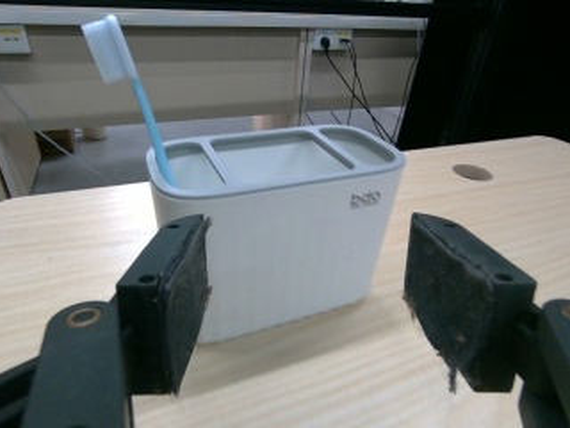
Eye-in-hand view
**how far away is the holder at (x=280, y=234) from the camera in this shot
Answer in centimeters.**
20.8cm

**The point at (x=130, y=309) and the point at (x=353, y=154): which one is nearer to the camera?**
The point at (x=130, y=309)

**Estimate the camera's range to the point at (x=219, y=82). Answer in centimeters.**
152.1cm

**The point at (x=241, y=234) closer than 30cm to the lens?**
Yep

**Depth to the point at (x=139, y=131), please. Answer in centimeters.**
231.6cm

**Based on this photo, what's the distance between the holder at (x=280, y=234) and the point at (x=241, y=234) (centimeters)?**
2.3cm

**Which one is closer to the lens, the point at (x=499, y=270) or the point at (x=129, y=43), in this image?**
The point at (x=499, y=270)

